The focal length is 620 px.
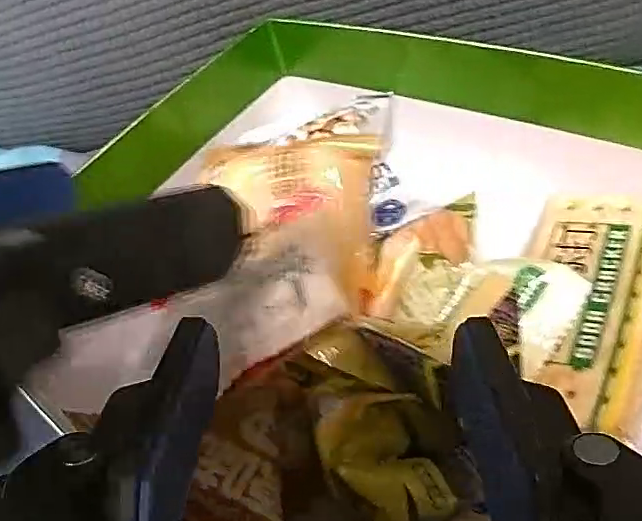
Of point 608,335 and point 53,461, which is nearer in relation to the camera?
point 53,461

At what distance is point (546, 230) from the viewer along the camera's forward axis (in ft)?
0.730

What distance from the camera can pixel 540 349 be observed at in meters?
0.178

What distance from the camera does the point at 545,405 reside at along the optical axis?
9.0 cm

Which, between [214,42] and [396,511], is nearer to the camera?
[396,511]

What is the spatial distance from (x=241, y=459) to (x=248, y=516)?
15 millimetres

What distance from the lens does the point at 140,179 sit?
0.261 m

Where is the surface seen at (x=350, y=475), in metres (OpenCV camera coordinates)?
(0.007, 0.051, 0.139)

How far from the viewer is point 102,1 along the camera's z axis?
11.27 inches

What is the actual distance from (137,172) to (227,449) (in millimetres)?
150

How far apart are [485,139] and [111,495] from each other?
220 millimetres

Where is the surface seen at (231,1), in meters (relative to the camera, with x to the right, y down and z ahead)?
(-0.045, -0.125, 0.278)

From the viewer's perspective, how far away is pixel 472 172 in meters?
0.265

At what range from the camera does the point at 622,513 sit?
65 millimetres

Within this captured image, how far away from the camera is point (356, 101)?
282 millimetres

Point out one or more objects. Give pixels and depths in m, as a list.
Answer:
- box (543,81): 0.216 m
- yellow-green packet (383,420): 0.141 m

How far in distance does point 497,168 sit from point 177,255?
0.184 meters

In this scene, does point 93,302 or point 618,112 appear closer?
point 93,302
